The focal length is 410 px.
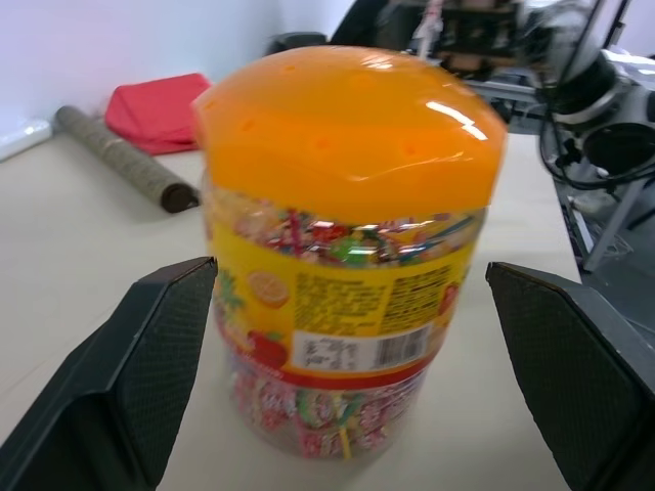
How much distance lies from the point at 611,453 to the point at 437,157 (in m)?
0.09

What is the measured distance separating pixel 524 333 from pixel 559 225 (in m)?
0.48

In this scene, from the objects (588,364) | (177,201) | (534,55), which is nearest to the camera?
(588,364)

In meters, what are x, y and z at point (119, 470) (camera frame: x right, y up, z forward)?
(-0.031, -0.034, 0.060)

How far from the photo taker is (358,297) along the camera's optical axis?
0.14 metres

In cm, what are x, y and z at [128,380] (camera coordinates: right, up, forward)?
(-2.9, -2.0, 5.9)

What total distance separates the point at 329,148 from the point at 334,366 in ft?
0.30

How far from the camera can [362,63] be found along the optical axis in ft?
0.47

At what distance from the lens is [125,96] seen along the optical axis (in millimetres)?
685

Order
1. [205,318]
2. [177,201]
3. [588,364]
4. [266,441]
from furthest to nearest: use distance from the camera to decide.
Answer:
1. [177,201]
2. [266,441]
3. [205,318]
4. [588,364]

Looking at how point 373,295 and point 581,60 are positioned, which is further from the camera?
point 581,60

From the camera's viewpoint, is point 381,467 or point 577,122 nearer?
point 381,467

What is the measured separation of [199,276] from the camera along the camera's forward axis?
89mm

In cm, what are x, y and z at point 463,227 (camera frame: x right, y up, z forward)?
(4.9, 0.7, 14.5)

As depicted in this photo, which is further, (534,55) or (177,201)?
(177,201)

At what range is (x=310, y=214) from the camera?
0.13m

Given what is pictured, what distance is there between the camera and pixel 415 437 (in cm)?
25.6

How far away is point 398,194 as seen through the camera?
125 millimetres

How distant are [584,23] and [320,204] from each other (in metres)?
0.33

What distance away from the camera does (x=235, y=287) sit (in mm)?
163

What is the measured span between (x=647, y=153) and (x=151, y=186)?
502 millimetres

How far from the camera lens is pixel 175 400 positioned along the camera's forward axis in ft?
0.24
